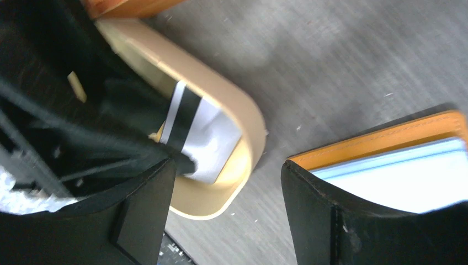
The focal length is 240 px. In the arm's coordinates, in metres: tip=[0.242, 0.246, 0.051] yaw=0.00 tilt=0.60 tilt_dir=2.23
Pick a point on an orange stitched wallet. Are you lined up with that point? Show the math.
Orange stitched wallet: at (442, 125)
Going straight down, the gripper lands at: (246, 141)
Error right in the image ≈ 0.112 m
Error up in the image ≈ 0.031 m
Image right, in the arm's axes = (cos(yaw), sin(yaw)) = (cos(0.00), sin(0.00)) = (1.000, 0.000)
Image up, in the arm's axes = (-sin(yaw), cos(yaw)) = (0.000, 1.000)
Move = error right · image right + error up · image up = 0.112 · (1.000, 0.000) + 0.031 · (0.000, 1.000) = (0.112, 0.031) m
Goal = tip + move = (0.242, 0.246) + (0.112, 0.031) = (0.354, 0.277) m
Length of the move = √(0.112² + 0.031²) = 0.116 m
Lined up (within 0.02 m)? 0.116 ≥ 0.02, so no
